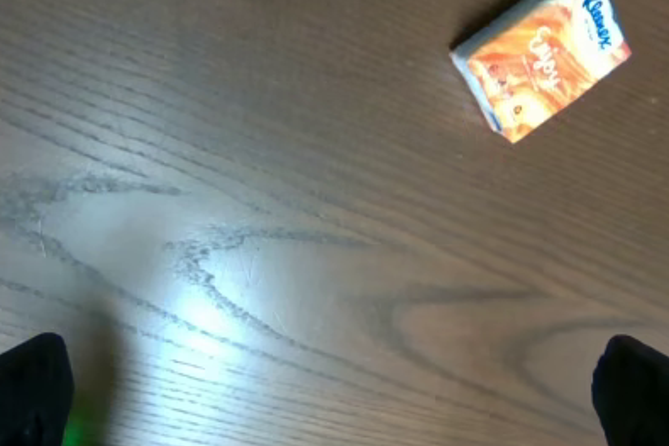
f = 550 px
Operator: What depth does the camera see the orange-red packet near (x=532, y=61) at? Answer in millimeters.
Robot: The orange-red packet near (x=532, y=61) sits about 259 millimeters away.
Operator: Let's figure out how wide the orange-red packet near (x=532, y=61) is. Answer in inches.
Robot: It measures about 3 inches.
